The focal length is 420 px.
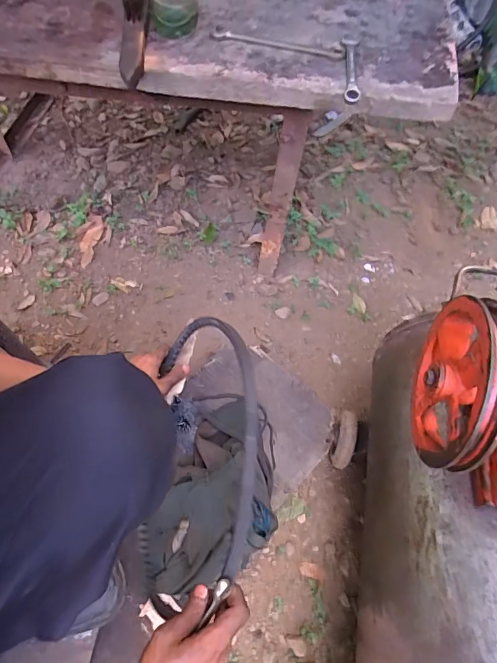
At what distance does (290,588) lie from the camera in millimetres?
607

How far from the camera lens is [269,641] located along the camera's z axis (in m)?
0.571

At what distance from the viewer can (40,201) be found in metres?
0.986

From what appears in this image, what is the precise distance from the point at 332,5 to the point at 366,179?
1.602ft

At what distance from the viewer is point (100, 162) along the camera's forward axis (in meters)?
1.080

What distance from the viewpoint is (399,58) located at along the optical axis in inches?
23.27

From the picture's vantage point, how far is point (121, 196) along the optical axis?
40.13 inches

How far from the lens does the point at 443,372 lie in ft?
1.225

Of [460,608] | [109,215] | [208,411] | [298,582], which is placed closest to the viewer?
[460,608]

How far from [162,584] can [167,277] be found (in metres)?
0.593

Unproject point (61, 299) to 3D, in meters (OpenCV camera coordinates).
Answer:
(-0.400, -0.066, 0.842)

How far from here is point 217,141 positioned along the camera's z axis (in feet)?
3.864

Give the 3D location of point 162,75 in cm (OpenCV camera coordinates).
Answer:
(-11.3, -32.2, 53.2)

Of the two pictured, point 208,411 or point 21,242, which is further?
point 21,242

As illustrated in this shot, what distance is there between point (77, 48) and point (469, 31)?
1.375m

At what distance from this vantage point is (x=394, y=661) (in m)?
0.381

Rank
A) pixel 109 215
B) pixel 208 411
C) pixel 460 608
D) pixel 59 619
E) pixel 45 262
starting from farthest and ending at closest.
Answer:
pixel 109 215
pixel 45 262
pixel 208 411
pixel 460 608
pixel 59 619

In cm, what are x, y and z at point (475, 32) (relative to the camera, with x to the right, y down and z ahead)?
(66.7, -89.3, 138.1)

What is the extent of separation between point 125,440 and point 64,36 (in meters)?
0.600

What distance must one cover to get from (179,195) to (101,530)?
94.7cm

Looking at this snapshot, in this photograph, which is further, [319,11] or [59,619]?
[319,11]

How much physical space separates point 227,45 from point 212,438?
57.0 centimetres

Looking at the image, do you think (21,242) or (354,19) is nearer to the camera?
(354,19)
